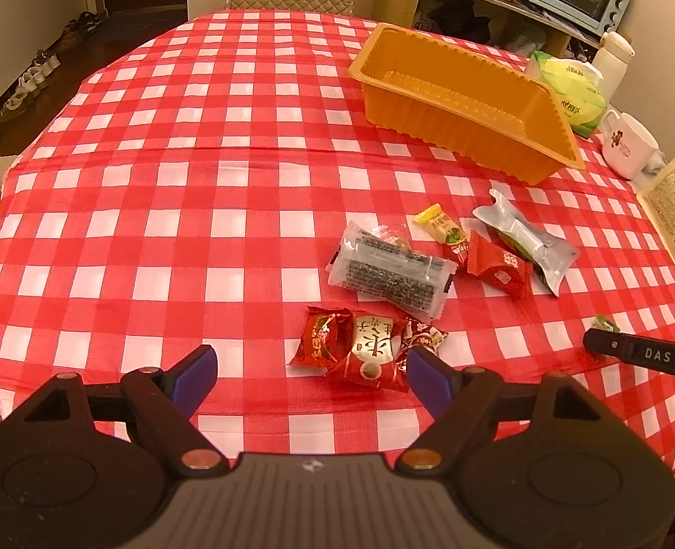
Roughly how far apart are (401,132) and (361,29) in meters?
0.324

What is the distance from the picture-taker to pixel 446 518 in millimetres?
47

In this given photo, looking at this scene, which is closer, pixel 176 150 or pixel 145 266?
pixel 145 266

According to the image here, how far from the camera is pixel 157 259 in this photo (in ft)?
0.858

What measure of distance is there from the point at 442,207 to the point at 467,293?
90mm

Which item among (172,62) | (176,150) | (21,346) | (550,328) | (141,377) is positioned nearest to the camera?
(141,377)

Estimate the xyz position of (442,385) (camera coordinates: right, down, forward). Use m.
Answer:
(0.032, 0.033, 0.107)

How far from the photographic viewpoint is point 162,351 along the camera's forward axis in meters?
0.227

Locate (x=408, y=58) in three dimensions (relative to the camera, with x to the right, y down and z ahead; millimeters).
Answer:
(105, -302, 463)

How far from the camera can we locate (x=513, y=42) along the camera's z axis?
45.56 inches

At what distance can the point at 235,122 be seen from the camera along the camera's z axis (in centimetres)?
36.2

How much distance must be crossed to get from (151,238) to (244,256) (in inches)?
3.06

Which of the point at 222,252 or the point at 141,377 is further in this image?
the point at 222,252

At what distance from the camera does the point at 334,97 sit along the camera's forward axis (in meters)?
0.414

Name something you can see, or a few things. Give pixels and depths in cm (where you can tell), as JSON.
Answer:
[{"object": "clear-wrapped dark bar", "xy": [390, 271]}, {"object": "small yellow sweet", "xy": [438, 225], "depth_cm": 31.4}]

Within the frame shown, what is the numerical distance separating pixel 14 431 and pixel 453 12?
61.79 inches

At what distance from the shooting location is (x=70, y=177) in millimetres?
281

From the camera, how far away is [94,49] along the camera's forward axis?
179.2 centimetres
